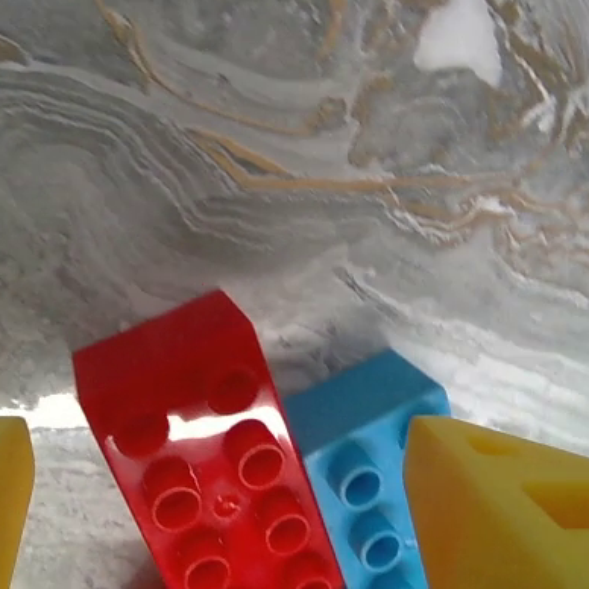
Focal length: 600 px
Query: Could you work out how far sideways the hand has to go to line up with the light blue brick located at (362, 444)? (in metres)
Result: Right by 0.028 metres
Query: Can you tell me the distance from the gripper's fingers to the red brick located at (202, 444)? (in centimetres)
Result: 1.0 centimetres
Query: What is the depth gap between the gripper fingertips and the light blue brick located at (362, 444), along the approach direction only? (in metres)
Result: 0.015 metres
